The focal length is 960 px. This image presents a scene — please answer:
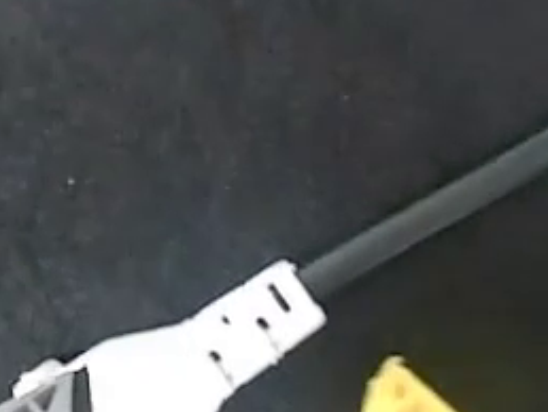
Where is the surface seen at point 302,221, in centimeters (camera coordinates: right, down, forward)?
(0.4, 0.2, 12.9)

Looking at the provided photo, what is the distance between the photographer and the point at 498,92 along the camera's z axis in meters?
0.127

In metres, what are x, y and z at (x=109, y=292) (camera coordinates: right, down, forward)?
(-0.022, 0.012, 0.131)

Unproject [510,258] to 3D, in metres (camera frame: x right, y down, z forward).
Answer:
(0.030, 0.007, 0.129)

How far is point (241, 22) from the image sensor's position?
127mm

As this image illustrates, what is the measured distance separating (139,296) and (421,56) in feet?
0.158

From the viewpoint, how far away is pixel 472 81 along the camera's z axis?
12.7 cm

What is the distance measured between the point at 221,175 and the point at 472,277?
0.114 feet

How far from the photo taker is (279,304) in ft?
0.425

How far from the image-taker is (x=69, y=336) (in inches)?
5.18

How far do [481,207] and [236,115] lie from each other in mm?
33

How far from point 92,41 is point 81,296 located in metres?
0.035

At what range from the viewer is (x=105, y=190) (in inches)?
5.08

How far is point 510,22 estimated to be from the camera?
12.6cm

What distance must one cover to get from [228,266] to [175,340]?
1.2cm

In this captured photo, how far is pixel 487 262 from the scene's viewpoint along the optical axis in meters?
0.129

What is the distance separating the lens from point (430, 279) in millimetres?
130

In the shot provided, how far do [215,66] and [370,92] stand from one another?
2.0 centimetres
